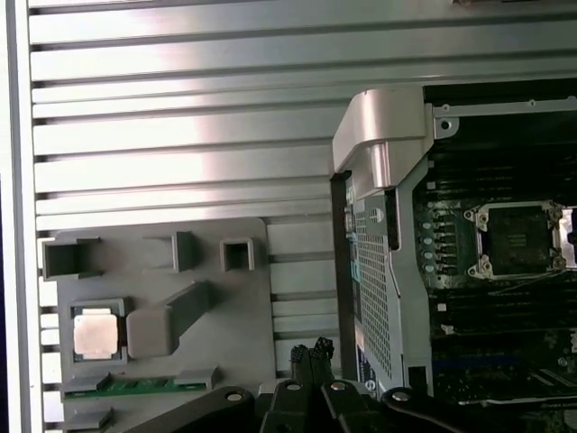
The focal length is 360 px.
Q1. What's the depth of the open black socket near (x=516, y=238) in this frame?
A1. 13.7 in

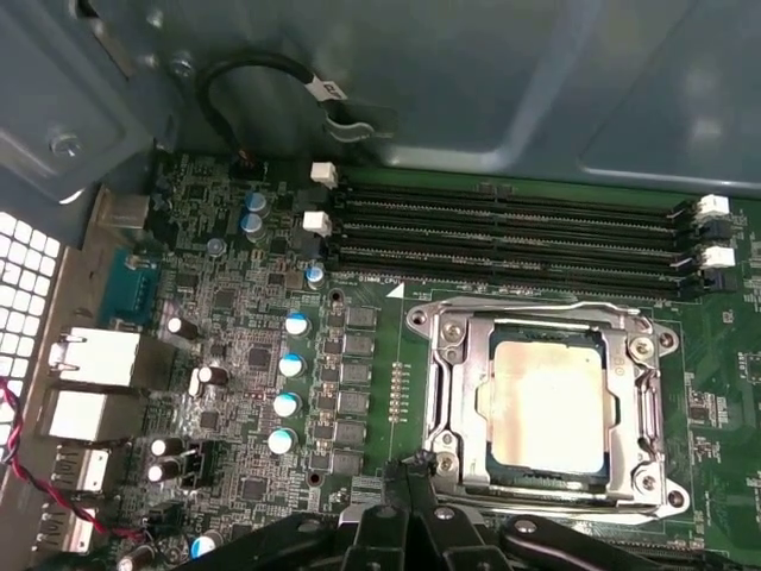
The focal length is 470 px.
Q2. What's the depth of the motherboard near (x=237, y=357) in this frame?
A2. 7.0 in

